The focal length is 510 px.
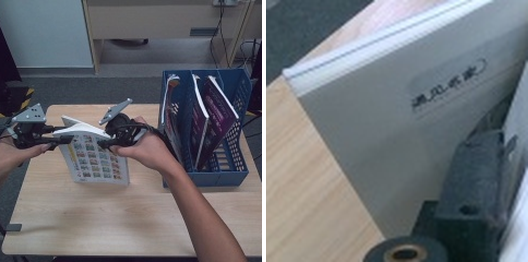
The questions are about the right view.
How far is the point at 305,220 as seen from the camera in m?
0.400

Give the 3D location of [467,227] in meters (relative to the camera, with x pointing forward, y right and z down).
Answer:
(0.074, 0.010, 0.014)

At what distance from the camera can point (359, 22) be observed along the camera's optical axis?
1.740 ft

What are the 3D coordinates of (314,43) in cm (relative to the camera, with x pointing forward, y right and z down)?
(150.0, -21.4, -23.9)

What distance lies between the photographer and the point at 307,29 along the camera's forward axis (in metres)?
1.547

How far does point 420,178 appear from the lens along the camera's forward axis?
0.129 metres

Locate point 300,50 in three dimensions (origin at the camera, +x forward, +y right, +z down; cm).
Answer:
(149.3, -24.9, -21.7)

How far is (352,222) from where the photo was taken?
387 millimetres

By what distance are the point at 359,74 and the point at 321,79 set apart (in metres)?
0.010

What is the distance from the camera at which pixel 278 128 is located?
0.465 metres

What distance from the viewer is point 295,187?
421mm

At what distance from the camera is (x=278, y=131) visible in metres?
0.463

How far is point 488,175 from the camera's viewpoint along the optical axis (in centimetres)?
8.6

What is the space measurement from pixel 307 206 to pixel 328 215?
0.81 inches
